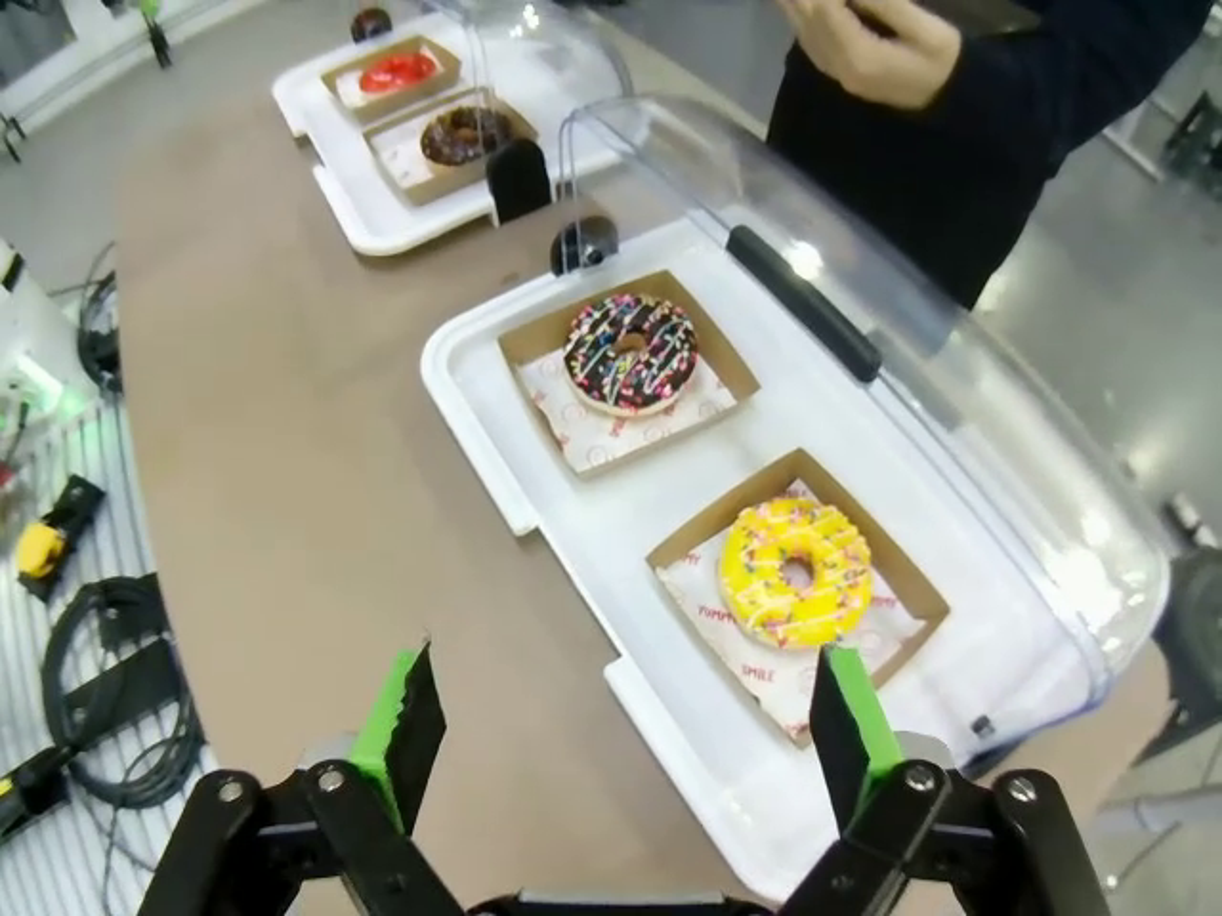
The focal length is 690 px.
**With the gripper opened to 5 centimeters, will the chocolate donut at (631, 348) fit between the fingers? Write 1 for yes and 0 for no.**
0

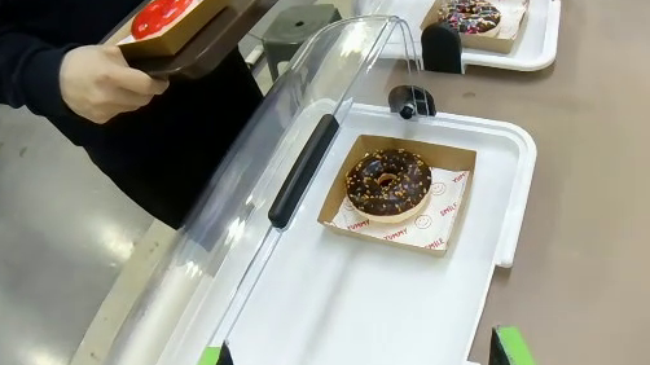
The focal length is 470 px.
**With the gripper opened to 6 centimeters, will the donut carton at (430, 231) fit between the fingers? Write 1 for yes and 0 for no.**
0

